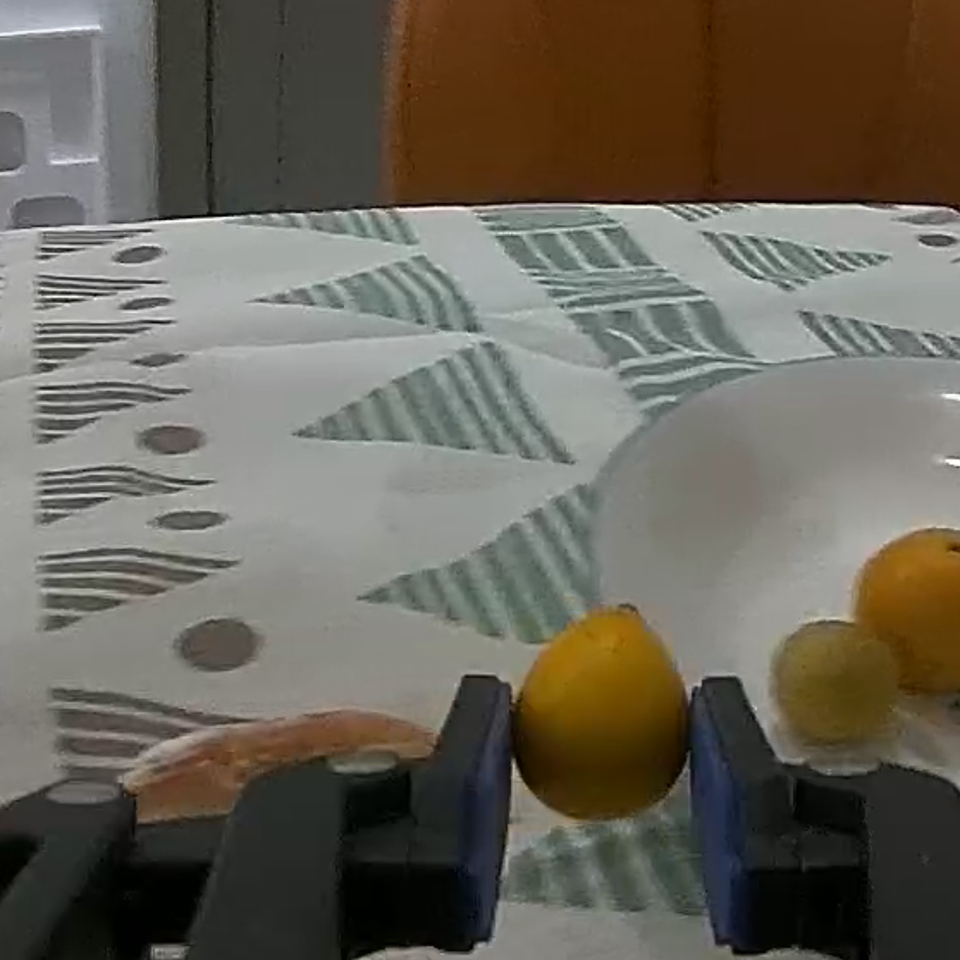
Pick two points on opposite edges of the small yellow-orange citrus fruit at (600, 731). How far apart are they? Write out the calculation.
Physical size ≈ 2.6 cm
Edges: (600, 609), (600, 819)
Size in pixels = 819 - 609 = 210 px
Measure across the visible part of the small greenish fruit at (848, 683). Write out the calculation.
Physical size ≈ 2.8 cm
Edges: (769, 683), (900, 683)
Size in pixels = 900 - 769 = 131 px
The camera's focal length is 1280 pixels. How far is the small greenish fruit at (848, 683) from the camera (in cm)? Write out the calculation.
Distance from the camera = focal length · physical size / size in pixels = 1280 · 2.8 / 131 = 27.4 cm
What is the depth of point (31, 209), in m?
1.56
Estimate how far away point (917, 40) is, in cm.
83.8
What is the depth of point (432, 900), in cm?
9.6
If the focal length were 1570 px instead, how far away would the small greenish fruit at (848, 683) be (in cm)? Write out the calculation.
Distance from the camera = focal length · physical size / size in pixels = 1570 · 2.8 / 131 = 33.6 cm
